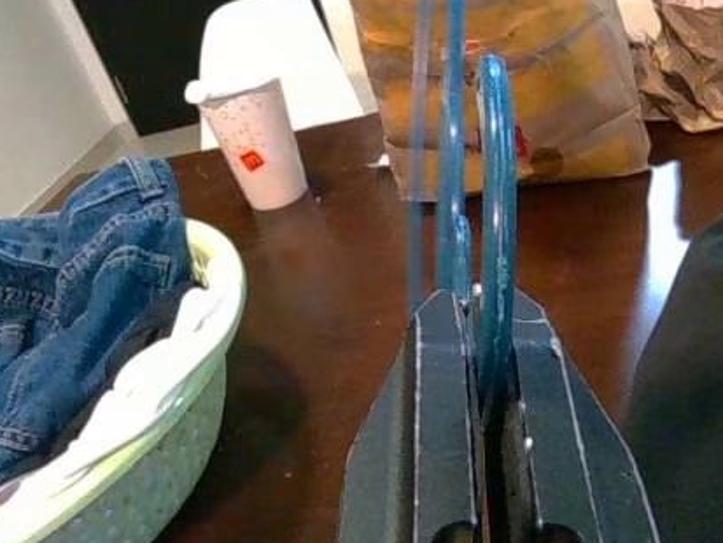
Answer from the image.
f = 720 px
Camera-to-spot at pixel 697,468 range?
1) 39.2 cm 2) 18.3 cm 3) 12.5 cm 4) 26.8 cm
4
The spot at pixel 594,163 or the spot at pixel 379,510: which one is nearer the camera?
1) the spot at pixel 379,510 2) the spot at pixel 594,163
1
Of the spot at pixel 709,277 and the spot at pixel 165,279, which lies nearer to the camera?
1) the spot at pixel 709,277 2) the spot at pixel 165,279
1
Tell me the distance between the camera and the spot at pixel 685,396.
1) 29.6 cm 2) 56.6 cm
1
